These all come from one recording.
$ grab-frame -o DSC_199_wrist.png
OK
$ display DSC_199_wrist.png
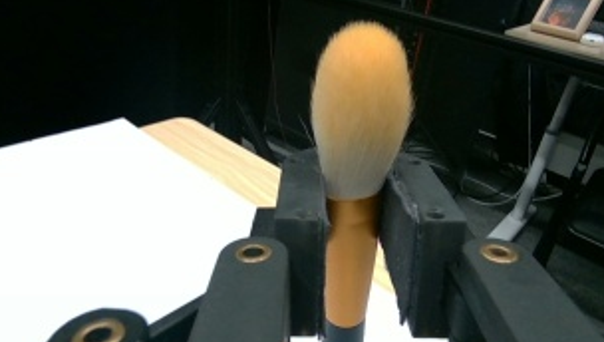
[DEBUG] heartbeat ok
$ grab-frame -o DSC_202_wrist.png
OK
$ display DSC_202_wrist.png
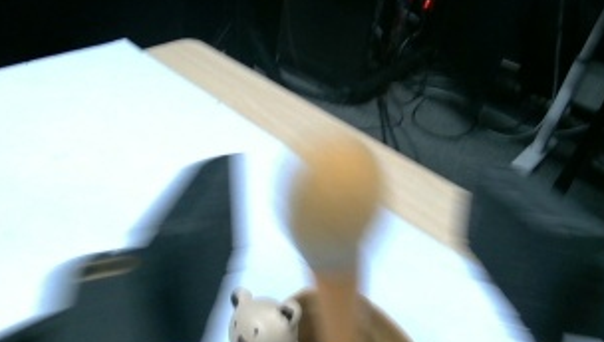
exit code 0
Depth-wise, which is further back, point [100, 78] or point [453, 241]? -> point [100, 78]
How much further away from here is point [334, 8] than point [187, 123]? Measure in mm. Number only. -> 1065
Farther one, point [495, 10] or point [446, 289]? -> point [495, 10]
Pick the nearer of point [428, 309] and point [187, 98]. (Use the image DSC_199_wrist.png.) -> point [428, 309]
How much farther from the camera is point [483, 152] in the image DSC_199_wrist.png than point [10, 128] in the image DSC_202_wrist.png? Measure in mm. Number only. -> 1548
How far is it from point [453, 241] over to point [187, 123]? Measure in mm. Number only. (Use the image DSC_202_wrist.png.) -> 275
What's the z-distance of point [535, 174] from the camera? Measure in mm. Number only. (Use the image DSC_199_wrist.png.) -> 1437
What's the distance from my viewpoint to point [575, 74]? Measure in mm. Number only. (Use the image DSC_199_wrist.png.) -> 819
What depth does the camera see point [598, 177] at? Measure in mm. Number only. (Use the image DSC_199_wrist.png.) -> 1050
